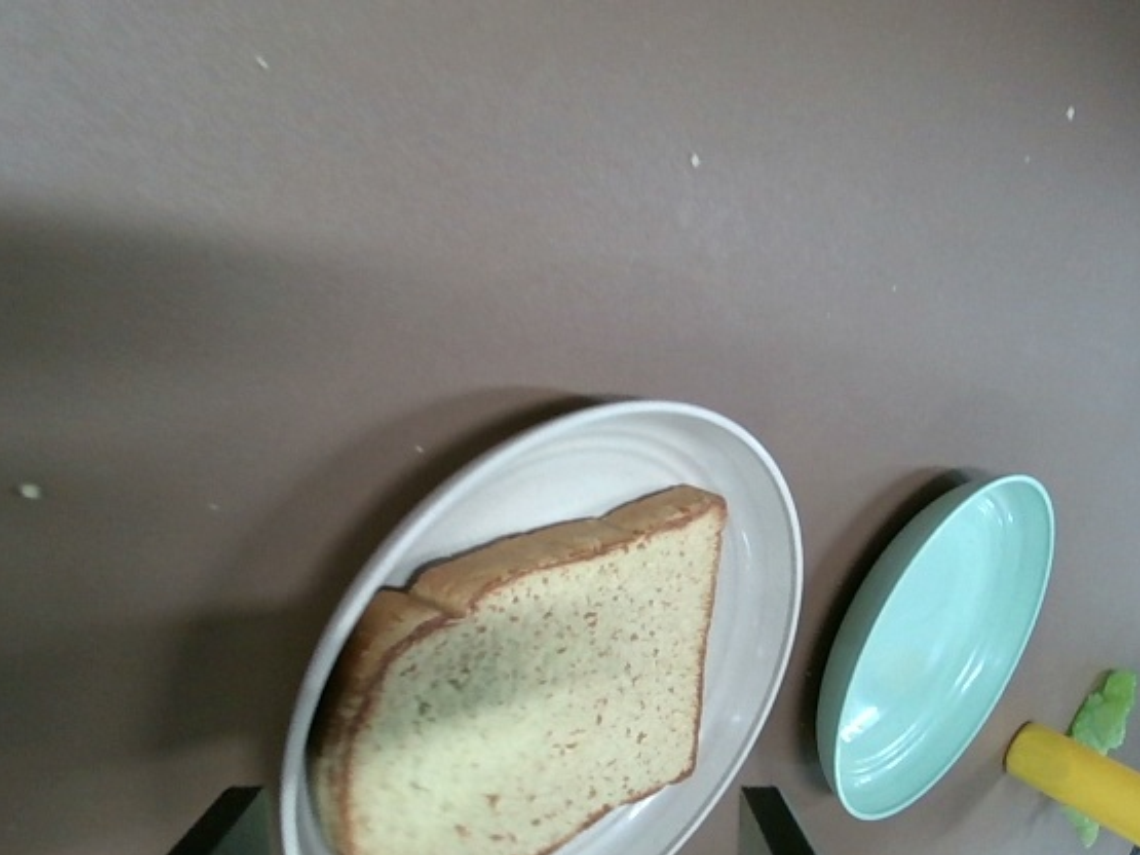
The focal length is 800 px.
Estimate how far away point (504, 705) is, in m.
0.228
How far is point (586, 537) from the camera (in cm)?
23.8
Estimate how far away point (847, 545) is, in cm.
36.5
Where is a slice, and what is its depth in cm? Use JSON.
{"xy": [512, 699], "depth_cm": 23.0}
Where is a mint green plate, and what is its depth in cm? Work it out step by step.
Position in the image: (941, 617)
Endpoints: (846, 809), (1011, 478)
Apparent size = sqrt((1011 - 846)^2 + (809 - 478)^2) = 370 px
True size: about 19.0 cm
Depth = focal length * true size / apparent size = 800 * 19.0 / 370 = 41.1 cm
